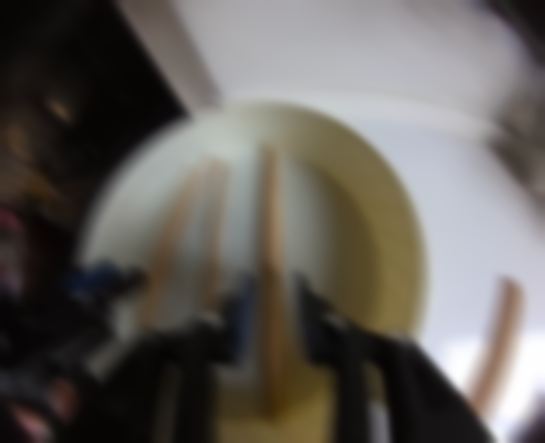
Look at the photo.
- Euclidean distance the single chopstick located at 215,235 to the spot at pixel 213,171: 7.9 centimeters.
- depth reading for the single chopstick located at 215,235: 17.7 centimeters.
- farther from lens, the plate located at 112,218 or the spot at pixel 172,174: The spot at pixel 172,174.
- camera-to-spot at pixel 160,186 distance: 21.9 centimeters.
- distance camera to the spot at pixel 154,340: 6.2 centimeters.
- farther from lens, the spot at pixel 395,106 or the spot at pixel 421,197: The spot at pixel 395,106.
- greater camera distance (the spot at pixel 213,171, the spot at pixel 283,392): The spot at pixel 213,171.
